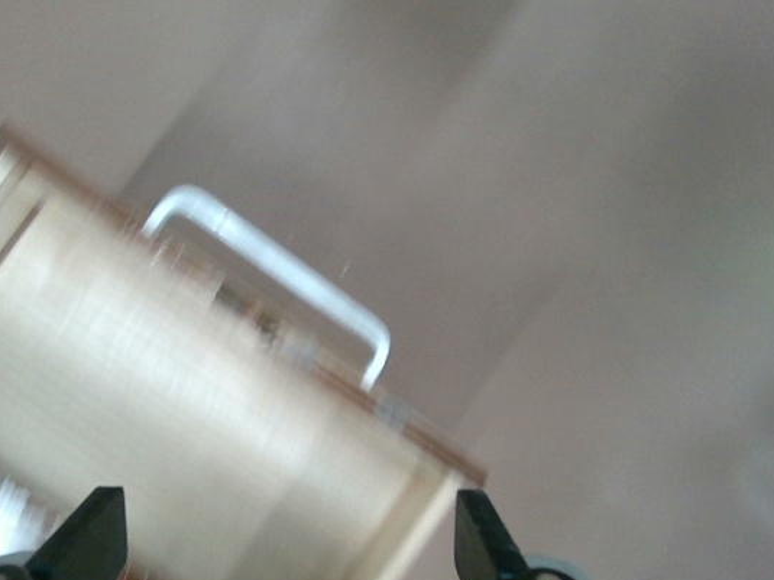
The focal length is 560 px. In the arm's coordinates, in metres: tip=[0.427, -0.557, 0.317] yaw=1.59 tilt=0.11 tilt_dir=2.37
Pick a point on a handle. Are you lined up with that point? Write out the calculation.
Handle: at (191, 203)
Going straight down, the gripper lands at: (286, 398)
Error right in the picture ≈ -0.077 m
Error up in the picture ≈ 0.149 m
Picture right, in the arm's axes = (cos(yaw), sin(yaw)) = (cos(1.59), sin(1.59)) = (-0.019, 1.000)
Picture up, in the arm's axes = (-sin(yaw), cos(yaw)) = (-1.000, -0.019)
Move = error right × picture right + error up × picture up = -0.077 × (-0.019, 1.000) + 0.149 × (-1.000, -0.019) = (-0.148, -0.080) m
New position = tip + move = (0.427, -0.557) + (-0.148, -0.080) = (0.279, -0.637) m
Length of the move = √((-0.148)² + (-0.080)²) = 0.168 m
Lined up (within 0.02 m)? 0.168 ≥ 0.02, so no
